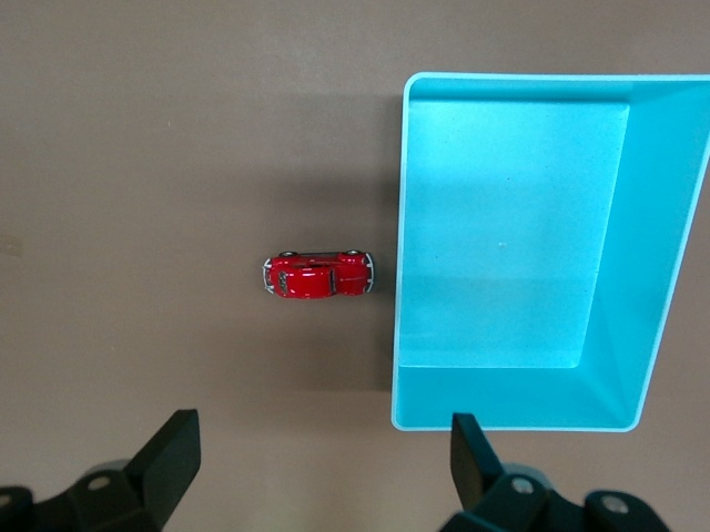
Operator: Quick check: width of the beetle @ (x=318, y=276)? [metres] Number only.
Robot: 0.049
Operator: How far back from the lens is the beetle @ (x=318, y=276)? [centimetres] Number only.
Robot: 42.8
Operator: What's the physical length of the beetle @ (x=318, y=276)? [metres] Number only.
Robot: 0.115
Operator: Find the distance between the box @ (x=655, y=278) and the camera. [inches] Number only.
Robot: 15.2
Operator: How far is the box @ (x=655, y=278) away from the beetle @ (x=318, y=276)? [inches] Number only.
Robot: 12.3
